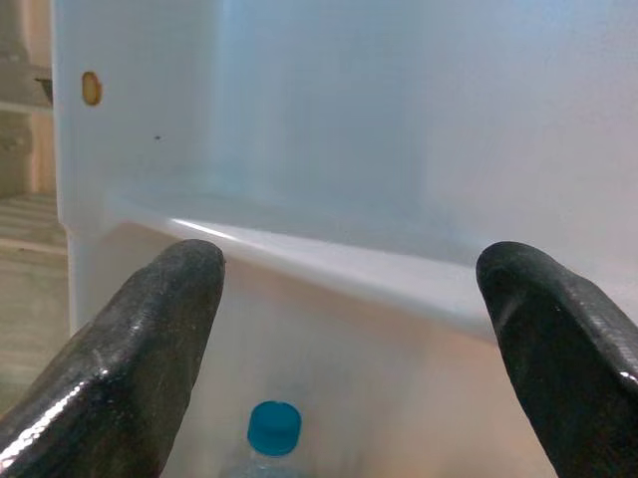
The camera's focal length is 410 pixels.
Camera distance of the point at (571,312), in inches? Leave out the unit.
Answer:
2.6
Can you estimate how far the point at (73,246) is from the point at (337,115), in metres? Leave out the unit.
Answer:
0.154
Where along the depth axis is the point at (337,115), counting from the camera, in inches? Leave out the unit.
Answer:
8.2
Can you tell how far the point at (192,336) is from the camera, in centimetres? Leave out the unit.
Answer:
8.0
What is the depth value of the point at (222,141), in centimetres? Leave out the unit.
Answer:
24.5
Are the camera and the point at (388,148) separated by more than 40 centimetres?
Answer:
no
